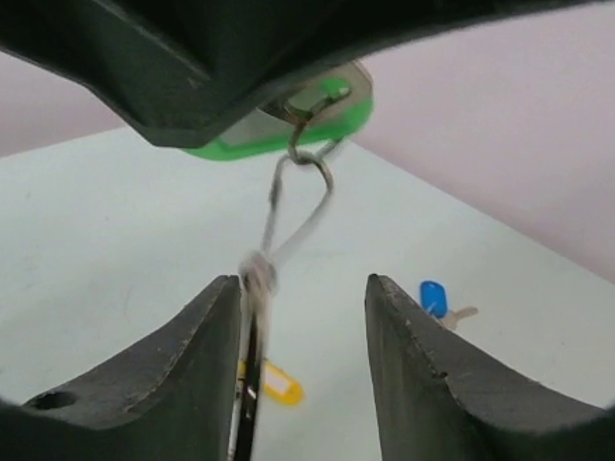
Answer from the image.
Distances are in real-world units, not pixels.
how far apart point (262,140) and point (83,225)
436 mm
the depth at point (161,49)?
About 88 mm from the camera.
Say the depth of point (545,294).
568 mm.
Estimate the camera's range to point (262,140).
The depth is 128 mm.
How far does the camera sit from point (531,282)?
It's 582 mm away.
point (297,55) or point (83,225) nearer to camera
The nearer one is point (297,55).
